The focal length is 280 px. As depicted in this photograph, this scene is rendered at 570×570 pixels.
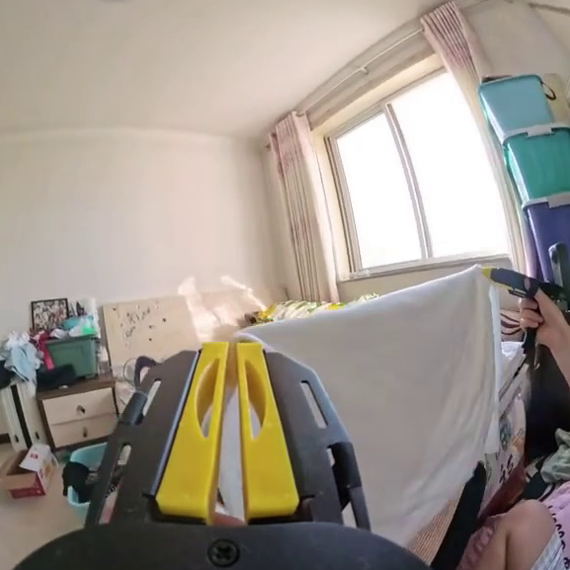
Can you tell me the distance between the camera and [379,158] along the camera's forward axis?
2.897 metres

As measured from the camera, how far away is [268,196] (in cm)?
391.7

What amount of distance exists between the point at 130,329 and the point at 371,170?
313.2cm

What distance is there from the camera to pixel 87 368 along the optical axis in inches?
77.49

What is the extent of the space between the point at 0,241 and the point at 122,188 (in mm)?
1530

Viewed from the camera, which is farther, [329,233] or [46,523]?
[329,233]

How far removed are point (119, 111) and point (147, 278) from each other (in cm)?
209.8

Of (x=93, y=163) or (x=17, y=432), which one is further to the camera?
(x=93, y=163)

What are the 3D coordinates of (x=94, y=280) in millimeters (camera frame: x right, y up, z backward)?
(-1979, 120, -2471)

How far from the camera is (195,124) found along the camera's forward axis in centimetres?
328.7

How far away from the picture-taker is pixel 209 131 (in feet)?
11.534

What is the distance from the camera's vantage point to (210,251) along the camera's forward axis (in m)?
3.308

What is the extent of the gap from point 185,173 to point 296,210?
147.4 cm

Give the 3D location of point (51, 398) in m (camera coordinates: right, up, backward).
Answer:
(-1.793, -0.829, -1.509)

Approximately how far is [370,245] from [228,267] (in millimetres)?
1702

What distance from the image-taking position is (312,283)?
324.7cm

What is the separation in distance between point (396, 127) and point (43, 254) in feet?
12.841

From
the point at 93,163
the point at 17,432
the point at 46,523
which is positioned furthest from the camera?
the point at 93,163

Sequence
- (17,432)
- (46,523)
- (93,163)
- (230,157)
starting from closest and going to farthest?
(46,523) → (17,432) → (93,163) → (230,157)

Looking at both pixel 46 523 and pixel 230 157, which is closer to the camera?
pixel 46 523

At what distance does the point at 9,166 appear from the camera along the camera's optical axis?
203.1cm

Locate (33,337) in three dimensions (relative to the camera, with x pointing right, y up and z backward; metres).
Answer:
(-2.187, -0.374, -1.732)

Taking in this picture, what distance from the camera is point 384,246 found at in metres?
2.959
